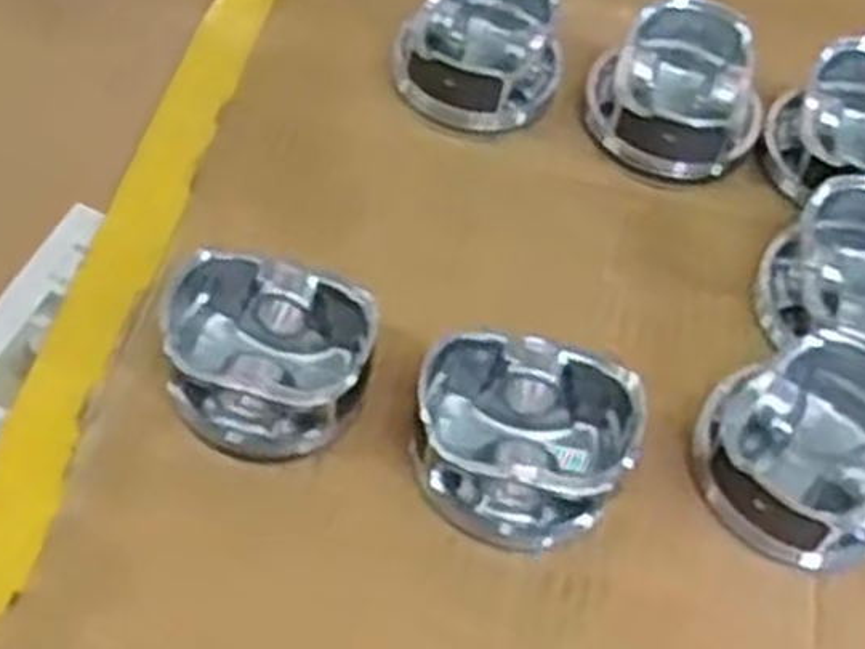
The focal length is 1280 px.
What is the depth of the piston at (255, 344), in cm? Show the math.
Opposite edges: (160, 353), (374, 353)
True span ≈ 8.9 cm
Apparent span = 374 - 160 = 214 px
Depth = focal length · true span / apparent span = 1280 · 8.9 / 214 = 53.2 cm
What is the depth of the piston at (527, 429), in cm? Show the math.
Opposite edges: (413, 439), (642, 439)
True span ≈ 9.2 cm
Apparent span = 642 - 413 = 229 px
Depth = focal length · true span / apparent span = 1280 · 9.2 / 229 = 51.4 cm
